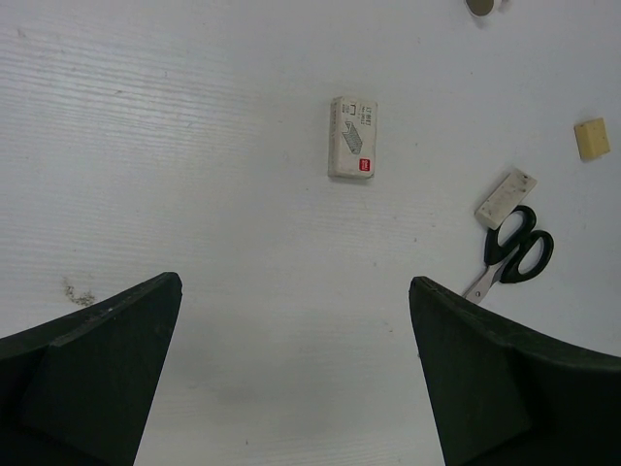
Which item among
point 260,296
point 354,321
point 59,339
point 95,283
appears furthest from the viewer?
point 354,321

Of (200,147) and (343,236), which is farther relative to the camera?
(343,236)

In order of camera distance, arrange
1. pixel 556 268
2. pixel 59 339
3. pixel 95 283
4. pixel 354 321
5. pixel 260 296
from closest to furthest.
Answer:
1. pixel 59 339
2. pixel 95 283
3. pixel 260 296
4. pixel 354 321
5. pixel 556 268

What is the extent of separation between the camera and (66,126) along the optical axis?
22.3 centimetres

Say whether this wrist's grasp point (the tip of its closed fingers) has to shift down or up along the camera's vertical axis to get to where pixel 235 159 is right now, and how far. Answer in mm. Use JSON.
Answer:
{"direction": "up", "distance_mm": 70}

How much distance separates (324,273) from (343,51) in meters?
0.161

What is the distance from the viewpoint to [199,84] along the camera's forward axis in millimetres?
245

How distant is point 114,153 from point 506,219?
11.94 inches

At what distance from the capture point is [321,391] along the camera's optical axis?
0.277 meters

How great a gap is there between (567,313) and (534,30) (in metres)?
0.254

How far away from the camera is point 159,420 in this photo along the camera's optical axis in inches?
9.61

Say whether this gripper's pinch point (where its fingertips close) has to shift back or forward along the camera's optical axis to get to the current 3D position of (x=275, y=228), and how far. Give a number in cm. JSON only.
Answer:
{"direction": "forward", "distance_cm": 11.3}

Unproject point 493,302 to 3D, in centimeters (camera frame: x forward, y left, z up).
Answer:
(32.1, -15.9, -5.4)

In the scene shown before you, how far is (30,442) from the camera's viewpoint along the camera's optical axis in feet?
0.236

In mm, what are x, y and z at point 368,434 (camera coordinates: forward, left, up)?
(289, -47, -150)

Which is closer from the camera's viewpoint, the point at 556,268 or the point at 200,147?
the point at 200,147

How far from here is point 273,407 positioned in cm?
26.6

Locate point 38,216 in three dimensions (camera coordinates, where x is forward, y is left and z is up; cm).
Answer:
(22.0, 15.8, 1.3)

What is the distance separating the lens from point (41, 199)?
22.1 centimetres

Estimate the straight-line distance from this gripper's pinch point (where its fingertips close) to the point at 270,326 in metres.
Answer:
0.124

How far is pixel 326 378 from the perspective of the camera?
278 mm

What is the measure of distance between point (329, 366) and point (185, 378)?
0.101 metres

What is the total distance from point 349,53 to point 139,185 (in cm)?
17.5

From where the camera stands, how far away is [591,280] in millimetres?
354

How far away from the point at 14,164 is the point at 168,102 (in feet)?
0.312

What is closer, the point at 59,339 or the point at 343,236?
the point at 59,339

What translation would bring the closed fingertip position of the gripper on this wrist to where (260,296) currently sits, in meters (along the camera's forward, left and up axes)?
(0.112, 0.026, -0.023)
